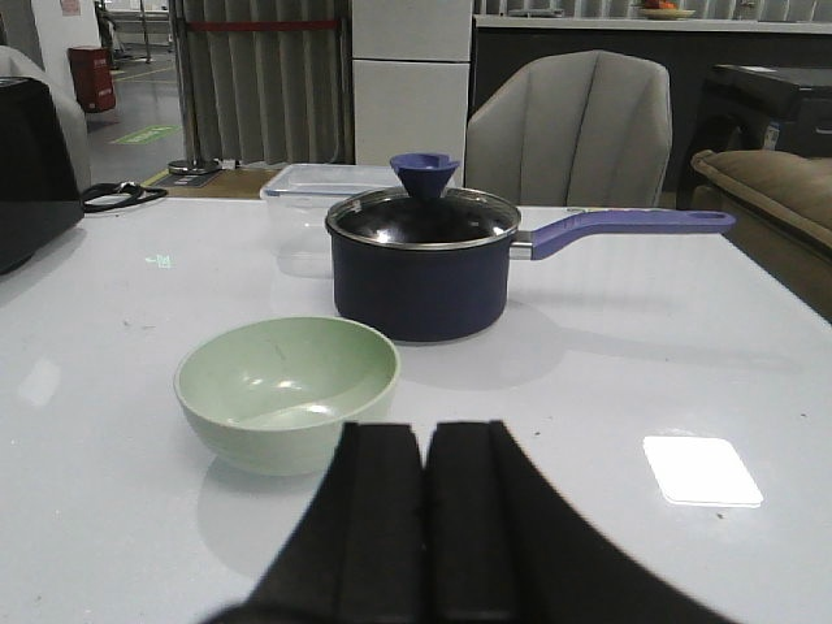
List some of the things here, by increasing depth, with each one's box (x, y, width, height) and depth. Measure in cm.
light green bowl: [174, 317, 225, 159], 45.4 cm
dark blue pot: [330, 230, 181, 112], 52.1 cm
clear plastic container: [260, 164, 140, 114], 67.1 cm
black cable: [81, 182, 87, 31], 89.7 cm
brown cushion: [692, 151, 140, 97], 134.2 cm
gray chair: [464, 51, 208, 156], 152.1 cm

